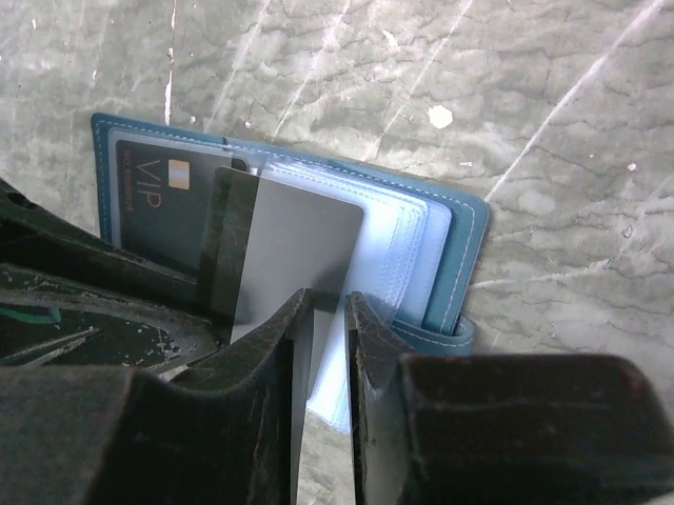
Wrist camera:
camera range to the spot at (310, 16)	141 millimetres
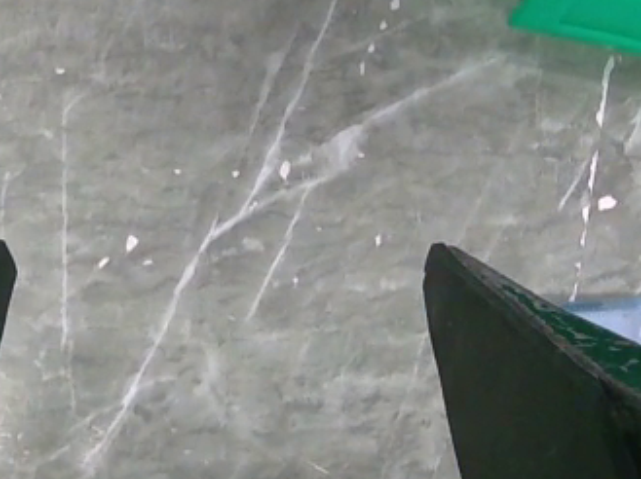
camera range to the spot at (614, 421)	86 millimetres
